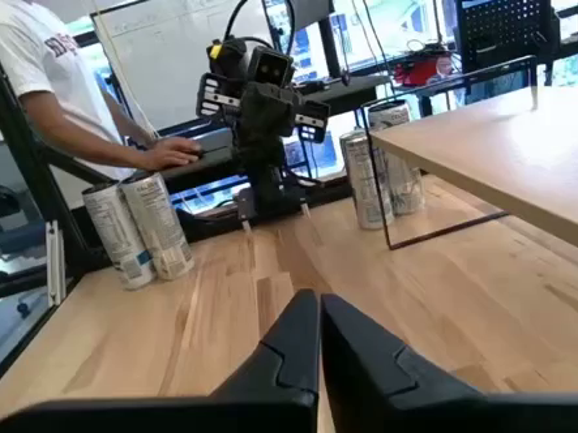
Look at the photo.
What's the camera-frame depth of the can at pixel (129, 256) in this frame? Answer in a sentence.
The can at pixel (129, 256) sits 617mm from the camera.
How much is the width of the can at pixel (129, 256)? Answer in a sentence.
To grasp the can at pixel (129, 256), the gripper must open about 52mm.
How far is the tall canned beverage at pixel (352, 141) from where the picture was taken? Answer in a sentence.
The depth of the tall canned beverage at pixel (352, 141) is 563mm.
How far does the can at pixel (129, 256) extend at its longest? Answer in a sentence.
The object referred to as the can at pixel (129, 256) is roughly 159mm long.
